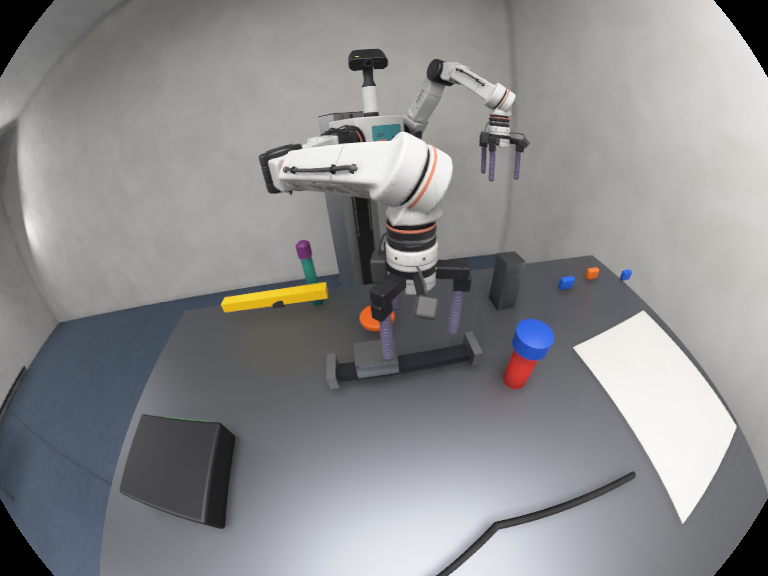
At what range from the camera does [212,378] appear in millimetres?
476

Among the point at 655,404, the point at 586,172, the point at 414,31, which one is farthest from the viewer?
the point at 414,31

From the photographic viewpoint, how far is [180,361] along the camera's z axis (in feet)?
1.680

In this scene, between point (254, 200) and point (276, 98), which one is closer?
point (276, 98)

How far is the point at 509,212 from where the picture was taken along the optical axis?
201.1 cm

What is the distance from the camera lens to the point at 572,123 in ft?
3.397

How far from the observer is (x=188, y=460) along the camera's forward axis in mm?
270

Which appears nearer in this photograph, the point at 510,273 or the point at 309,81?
the point at 510,273

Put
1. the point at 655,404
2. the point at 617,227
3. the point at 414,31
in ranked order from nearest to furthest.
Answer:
the point at 655,404
the point at 617,227
the point at 414,31

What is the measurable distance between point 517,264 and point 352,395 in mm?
429

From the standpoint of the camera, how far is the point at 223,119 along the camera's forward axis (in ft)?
4.358

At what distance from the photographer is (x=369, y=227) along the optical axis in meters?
1.336

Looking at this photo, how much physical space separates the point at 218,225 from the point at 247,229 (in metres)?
0.260

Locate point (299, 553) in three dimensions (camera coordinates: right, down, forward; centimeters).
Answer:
(-11.6, 36.6, 21.7)

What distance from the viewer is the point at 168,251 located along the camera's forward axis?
1.801m

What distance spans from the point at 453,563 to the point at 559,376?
38.5 centimetres

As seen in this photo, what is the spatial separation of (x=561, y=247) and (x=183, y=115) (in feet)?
9.152

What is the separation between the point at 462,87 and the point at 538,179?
2.768 ft

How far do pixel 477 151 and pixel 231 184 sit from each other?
185.1 cm

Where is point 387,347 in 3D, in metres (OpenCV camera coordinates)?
(0.005, 0.084, 0.367)

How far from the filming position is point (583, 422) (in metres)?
0.331

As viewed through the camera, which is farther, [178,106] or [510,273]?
[178,106]

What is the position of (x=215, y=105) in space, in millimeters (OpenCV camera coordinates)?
(-1165, -1262, 1252)
